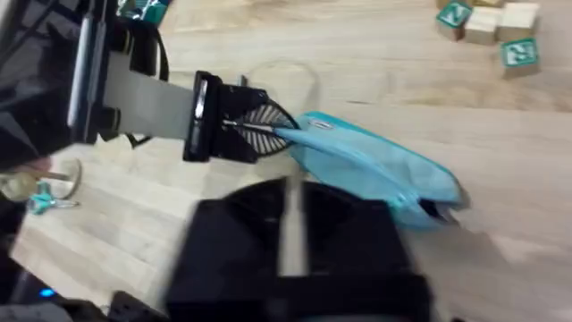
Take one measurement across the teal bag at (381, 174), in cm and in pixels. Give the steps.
True size ≈ 17.8 cm
Edges: (289, 128), (440, 204)
Size in pixels = sqrt((440 - 289)^2 + (204 - 128)^2) = 169 px
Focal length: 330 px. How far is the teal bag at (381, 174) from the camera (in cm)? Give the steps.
Depth = focal length * true size / size in pixels = 330 * 17.8 / 169 = 34.8 cm
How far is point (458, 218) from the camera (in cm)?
35.5
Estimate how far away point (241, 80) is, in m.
0.560
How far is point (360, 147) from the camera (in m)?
0.343
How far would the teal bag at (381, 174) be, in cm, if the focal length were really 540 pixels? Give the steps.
Depth = focal length * true size / size in pixels = 540 * 17.8 / 169 = 56.9 cm
